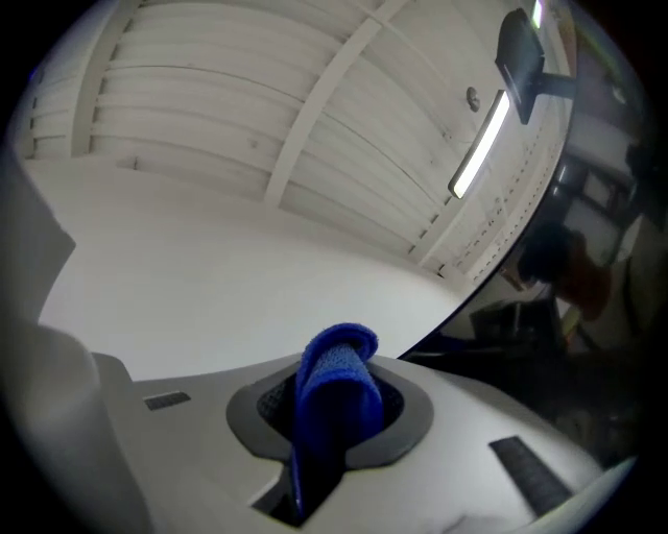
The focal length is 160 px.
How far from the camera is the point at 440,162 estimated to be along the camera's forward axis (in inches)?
48.36

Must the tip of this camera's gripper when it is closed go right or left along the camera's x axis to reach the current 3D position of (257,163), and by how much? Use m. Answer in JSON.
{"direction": "left", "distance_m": 0.519}

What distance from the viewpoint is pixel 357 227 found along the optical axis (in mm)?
1480

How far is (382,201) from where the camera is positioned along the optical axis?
4.488 ft

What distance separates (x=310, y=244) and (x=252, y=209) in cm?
39.1

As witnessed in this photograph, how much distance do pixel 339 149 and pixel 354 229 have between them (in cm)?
71.7

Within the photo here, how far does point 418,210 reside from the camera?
5.093ft

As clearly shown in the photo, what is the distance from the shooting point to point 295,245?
28.03 inches

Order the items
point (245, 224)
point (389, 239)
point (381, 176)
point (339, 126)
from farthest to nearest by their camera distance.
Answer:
point (389, 239) > point (381, 176) > point (339, 126) > point (245, 224)

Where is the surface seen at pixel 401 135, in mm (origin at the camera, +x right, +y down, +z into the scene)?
(529, -1061, 998)

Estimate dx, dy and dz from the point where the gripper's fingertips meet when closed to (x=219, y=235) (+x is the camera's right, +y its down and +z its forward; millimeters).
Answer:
(-417, -168, 389)

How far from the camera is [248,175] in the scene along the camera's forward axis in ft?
3.004

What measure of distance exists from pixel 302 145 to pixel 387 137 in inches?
27.39

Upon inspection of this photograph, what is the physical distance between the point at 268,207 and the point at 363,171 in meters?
0.785

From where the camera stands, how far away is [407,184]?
131.3cm

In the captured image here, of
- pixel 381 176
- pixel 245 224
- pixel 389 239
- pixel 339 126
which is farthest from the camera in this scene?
pixel 389 239

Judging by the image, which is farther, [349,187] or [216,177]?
[349,187]

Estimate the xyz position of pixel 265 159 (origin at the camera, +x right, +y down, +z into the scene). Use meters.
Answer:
(-0.468, -0.720, 0.884)

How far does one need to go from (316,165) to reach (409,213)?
3.555 ft

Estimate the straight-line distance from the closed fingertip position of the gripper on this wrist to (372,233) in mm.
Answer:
1565

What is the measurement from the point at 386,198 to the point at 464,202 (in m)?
1.173

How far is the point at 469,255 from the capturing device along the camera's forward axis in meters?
2.532

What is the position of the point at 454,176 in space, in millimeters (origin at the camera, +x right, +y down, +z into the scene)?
(927, -701, 958)

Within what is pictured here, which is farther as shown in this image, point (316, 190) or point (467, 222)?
point (467, 222)

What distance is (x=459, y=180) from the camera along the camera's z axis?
943 millimetres

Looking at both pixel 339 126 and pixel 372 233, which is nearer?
pixel 339 126
